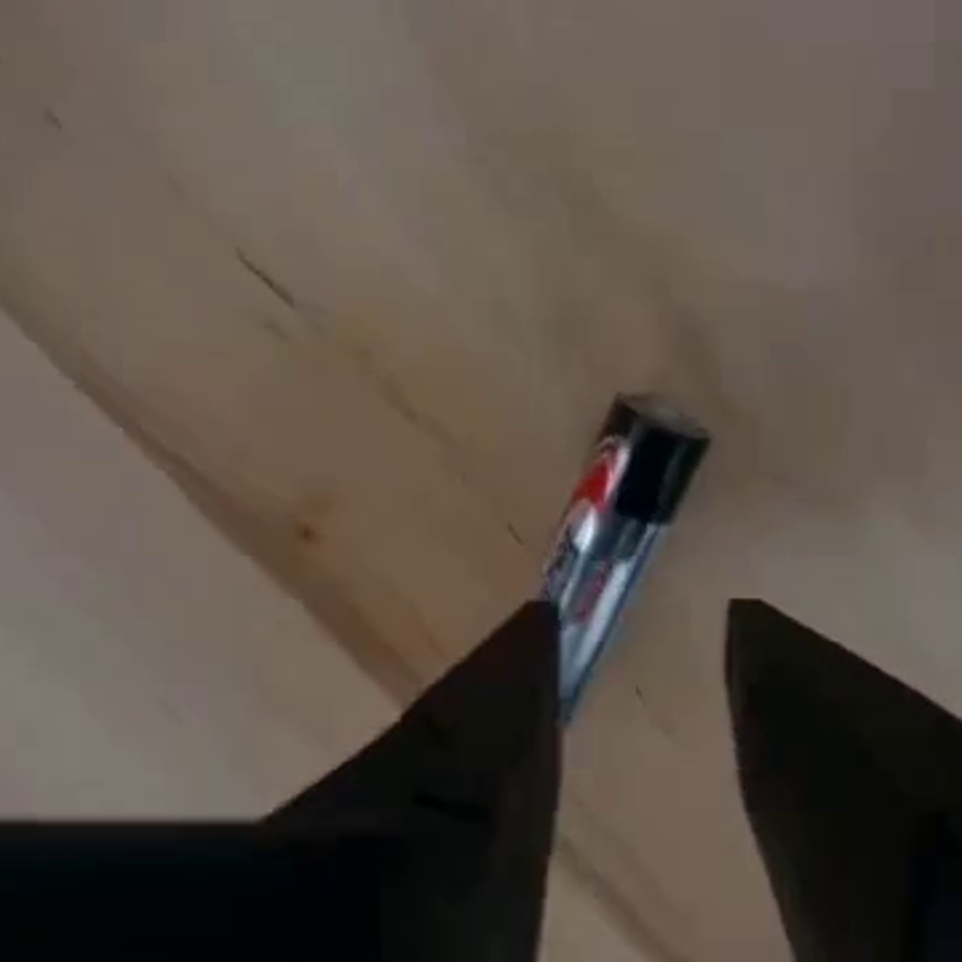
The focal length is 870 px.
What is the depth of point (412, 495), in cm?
12.6
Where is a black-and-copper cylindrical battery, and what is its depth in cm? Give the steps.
Pixel: (623, 503)
Edges: (558, 535), (639, 576)
Size in the image = sqrt((639 - 558)**2 + (576 - 535)**2) = 91 px
Real size ~ 1.3 cm
Distance = focal length * real size / size in the image = 870 * 1.3 / 91 = 12.4 cm
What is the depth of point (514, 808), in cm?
6.8
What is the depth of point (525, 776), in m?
0.07
